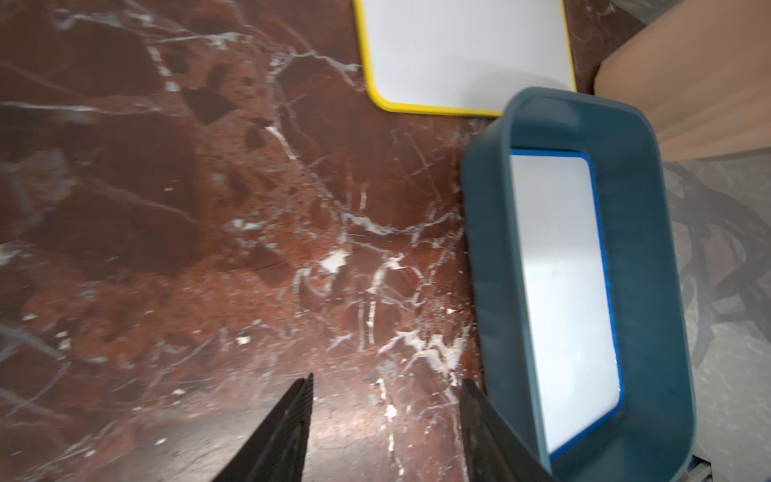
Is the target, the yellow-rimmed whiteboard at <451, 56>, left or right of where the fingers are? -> Right.
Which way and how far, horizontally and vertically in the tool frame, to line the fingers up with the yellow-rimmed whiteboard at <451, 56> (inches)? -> 2.7 inches right / 4.7 inches up.
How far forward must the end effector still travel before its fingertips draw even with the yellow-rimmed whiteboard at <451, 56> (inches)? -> 10.1 inches.
